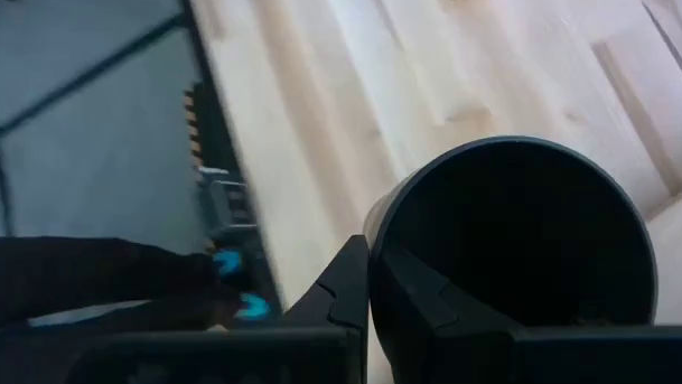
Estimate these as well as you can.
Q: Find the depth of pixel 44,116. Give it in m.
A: Somewhere near 1.656 m.
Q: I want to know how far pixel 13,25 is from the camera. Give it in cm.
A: Somewhere near 180.0 cm.
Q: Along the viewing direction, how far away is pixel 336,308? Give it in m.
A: It's about 0.064 m away.
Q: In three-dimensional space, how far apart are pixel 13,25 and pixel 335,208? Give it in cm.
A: Roughly 233.6 cm.
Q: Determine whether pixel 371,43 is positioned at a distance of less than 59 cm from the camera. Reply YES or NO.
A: YES
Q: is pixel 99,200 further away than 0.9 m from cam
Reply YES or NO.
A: YES
